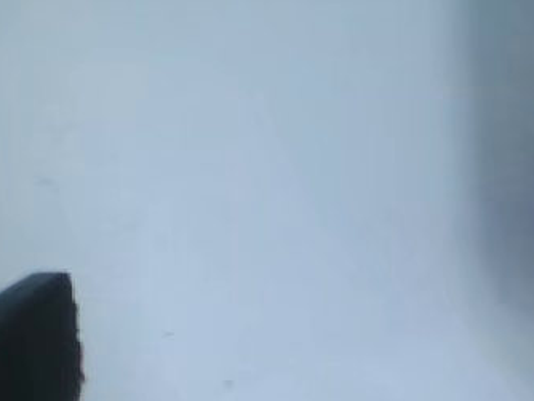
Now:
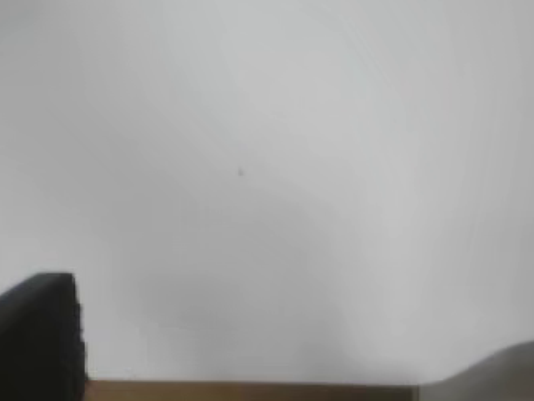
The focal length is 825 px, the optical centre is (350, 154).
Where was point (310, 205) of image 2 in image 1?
out of view
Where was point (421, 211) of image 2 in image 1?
out of view
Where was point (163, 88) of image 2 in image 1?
out of view
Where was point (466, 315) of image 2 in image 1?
out of view
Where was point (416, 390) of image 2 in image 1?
out of view
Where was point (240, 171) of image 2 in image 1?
out of view
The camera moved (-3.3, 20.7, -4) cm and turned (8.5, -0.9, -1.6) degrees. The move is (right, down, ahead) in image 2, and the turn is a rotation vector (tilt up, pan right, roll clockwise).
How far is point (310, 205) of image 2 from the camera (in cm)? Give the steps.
Match in image 1: out of view, so can't triangulate
Estimated depth ≈ 34.7 cm
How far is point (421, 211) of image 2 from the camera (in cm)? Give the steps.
Match in image 1: out of view, so can't triangulate
Estimated depth ≈ 34.6 cm
